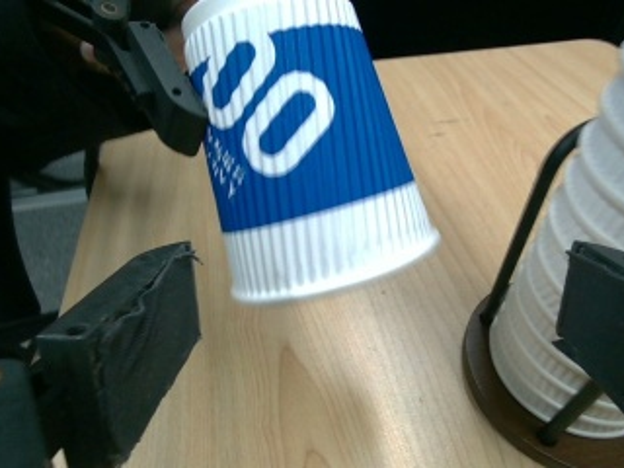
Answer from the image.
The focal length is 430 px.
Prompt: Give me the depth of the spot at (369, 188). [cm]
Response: 12 centimeters

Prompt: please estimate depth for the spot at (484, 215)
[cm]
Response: 30 centimeters

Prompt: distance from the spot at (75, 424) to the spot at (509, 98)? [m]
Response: 0.47 meters

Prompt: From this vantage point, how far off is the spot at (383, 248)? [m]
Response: 0.12 meters

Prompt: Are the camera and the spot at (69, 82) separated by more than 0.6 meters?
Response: no

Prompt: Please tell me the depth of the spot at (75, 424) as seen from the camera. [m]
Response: 0.06 meters

